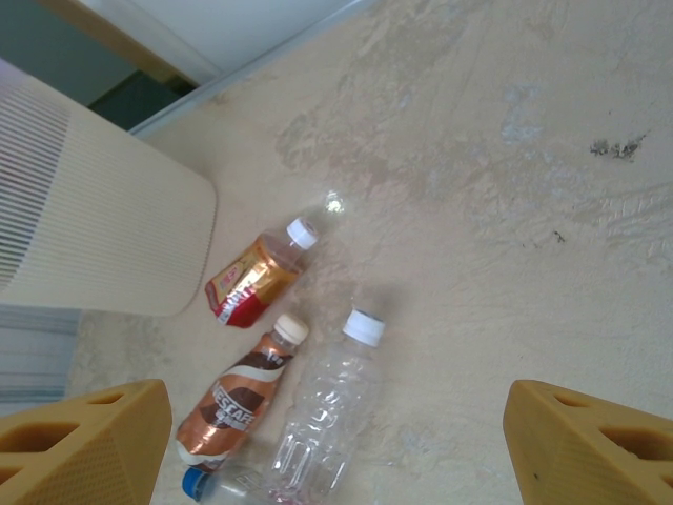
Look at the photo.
Please work out how wide the white cap located at (363, 326) is. Use centimetres. A rough figure will do. Tell me briefly.

roughly 3 centimetres

